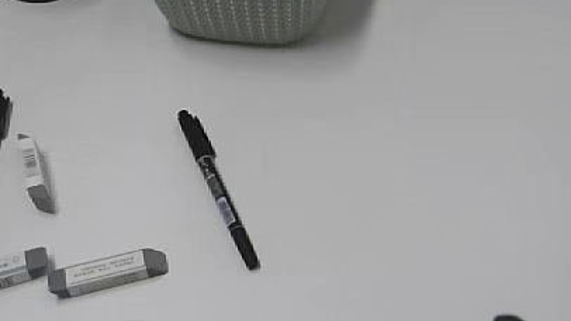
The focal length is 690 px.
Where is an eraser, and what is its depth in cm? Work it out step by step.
Location: (106, 273)
Opposite edges: (50, 287), (164, 258)
Apparent size = √((164 − 50)² + (287 − 258)²) = 118 px
Real size ≈ 6.4 cm
Distance = focal length × real size / apparent size = 690 × 6.4 / 118 = 37.4 cm
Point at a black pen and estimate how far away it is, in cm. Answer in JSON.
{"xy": [200, 144], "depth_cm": 45.6}
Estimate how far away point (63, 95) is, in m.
0.498
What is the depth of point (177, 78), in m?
0.509
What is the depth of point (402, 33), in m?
0.538
